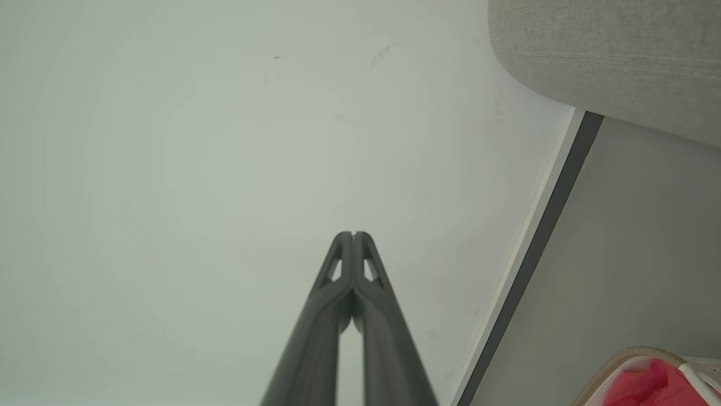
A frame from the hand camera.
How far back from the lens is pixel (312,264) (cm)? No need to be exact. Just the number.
66

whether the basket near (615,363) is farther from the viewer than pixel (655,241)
No.

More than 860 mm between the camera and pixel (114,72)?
No.

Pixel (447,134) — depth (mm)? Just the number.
563

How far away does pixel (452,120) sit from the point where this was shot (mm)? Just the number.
553

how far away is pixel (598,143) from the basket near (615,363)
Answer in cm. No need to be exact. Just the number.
41

